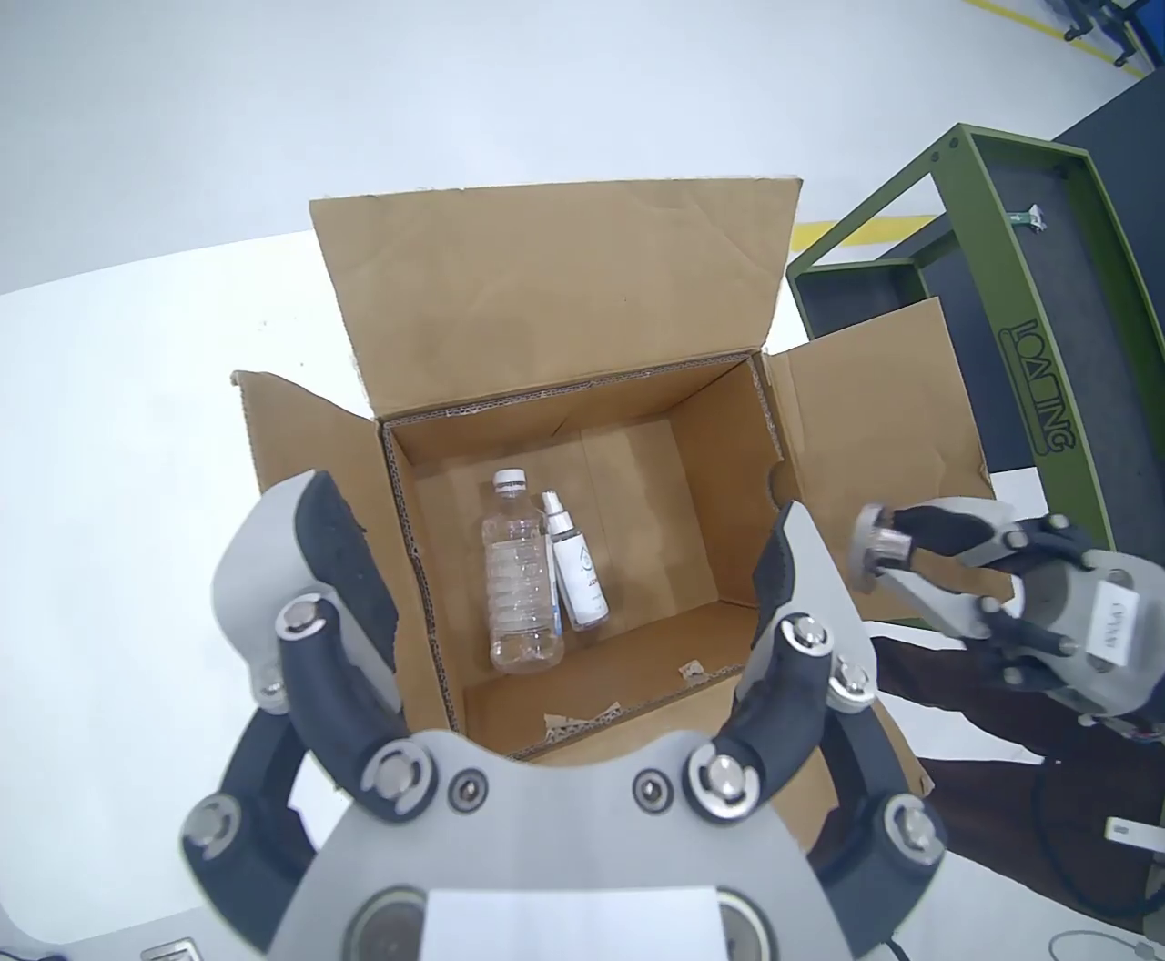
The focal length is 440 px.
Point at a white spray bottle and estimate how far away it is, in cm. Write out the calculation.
Position in the image: (577, 565)
Opposite edges: (547, 491), (592, 628)
Size in the image = sqrt((592 - 547)**2 + (628 - 491)**2) = 144 px
Physical size ~ 14.0 cm
Distance from the camera = focal length * physical size / size in the image = 440 * 14.0 / 144 = 42.8 cm
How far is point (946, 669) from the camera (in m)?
0.846
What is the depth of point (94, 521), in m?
0.357
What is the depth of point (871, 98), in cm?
166.6
